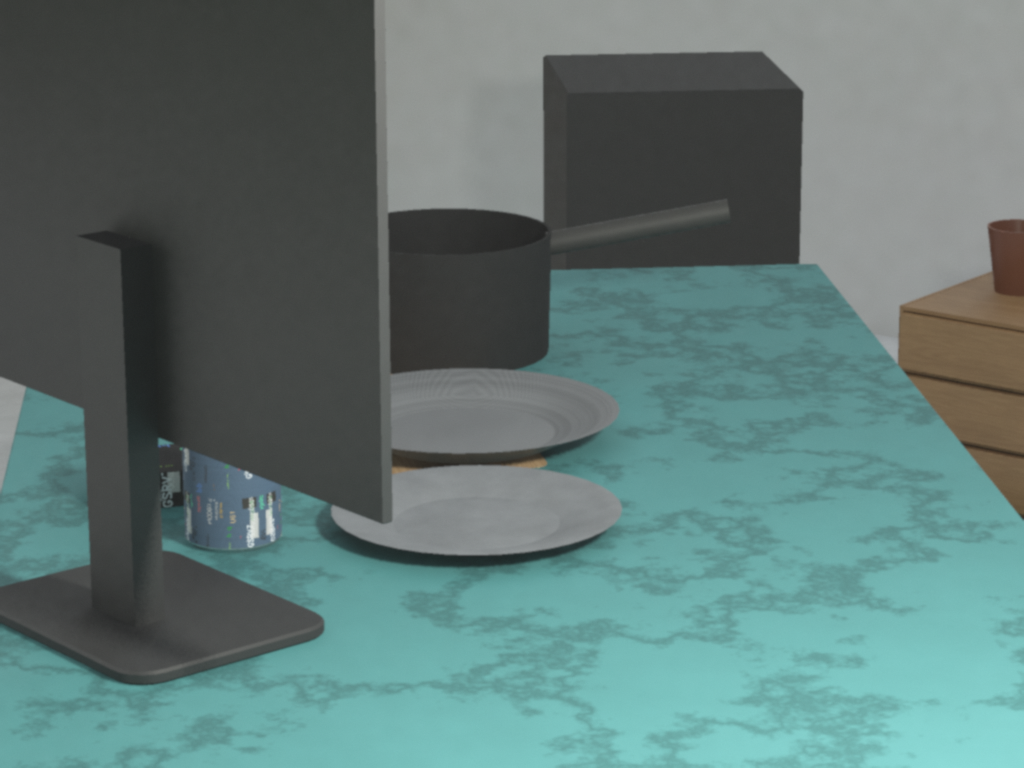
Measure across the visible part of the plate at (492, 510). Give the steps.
Real span ≈ 22.4 cm
Endpoints: (331, 510), (621, 510)
Span in the image = 621 - 331 = 290 px
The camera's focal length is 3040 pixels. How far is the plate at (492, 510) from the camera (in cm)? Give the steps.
Depth = focal length · real span / span in the image = 3040 · 22.4 / 290 = 234.8 cm
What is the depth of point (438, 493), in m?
2.419
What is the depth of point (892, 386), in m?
2.743
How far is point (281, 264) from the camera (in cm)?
194.8
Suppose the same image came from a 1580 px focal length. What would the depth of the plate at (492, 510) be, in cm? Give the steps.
Depth = focal length · real span / span in the image = 1580 · 22.4 / 290 = 122.0 cm
